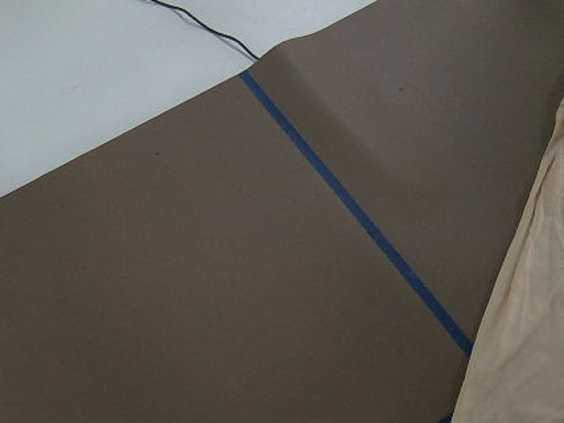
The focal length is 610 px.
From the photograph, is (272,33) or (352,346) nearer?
(352,346)

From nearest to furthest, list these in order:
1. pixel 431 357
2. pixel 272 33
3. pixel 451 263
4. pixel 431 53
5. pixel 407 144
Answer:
1. pixel 431 357
2. pixel 451 263
3. pixel 407 144
4. pixel 431 53
5. pixel 272 33

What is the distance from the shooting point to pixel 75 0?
0.893 meters

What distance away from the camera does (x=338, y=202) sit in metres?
0.576

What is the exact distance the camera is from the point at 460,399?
47.6 centimetres

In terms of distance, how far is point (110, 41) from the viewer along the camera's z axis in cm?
84.7

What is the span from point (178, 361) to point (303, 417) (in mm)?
112

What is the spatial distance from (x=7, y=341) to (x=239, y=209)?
0.239m

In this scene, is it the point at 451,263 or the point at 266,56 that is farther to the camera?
the point at 266,56

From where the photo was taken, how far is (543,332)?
50.2cm

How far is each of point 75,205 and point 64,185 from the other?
0.092 ft

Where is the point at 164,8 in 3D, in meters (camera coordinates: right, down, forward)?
(-0.165, -0.284, 0.875)

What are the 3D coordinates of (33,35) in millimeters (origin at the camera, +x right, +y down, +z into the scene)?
(-350, -248, 862)

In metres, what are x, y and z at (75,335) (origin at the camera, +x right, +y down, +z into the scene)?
(-0.179, 0.107, 0.518)

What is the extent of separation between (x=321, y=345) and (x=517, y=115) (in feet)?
0.986

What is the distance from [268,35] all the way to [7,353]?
53.2 centimetres

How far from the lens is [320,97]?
640 mm

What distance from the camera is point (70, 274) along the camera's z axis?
54.9 cm

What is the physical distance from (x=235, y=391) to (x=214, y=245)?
137mm

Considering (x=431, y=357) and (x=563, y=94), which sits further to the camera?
(x=563, y=94)

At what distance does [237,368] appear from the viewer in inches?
19.61

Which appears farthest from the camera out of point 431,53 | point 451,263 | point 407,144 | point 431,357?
point 431,53

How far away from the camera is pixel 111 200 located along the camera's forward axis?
0.587 m
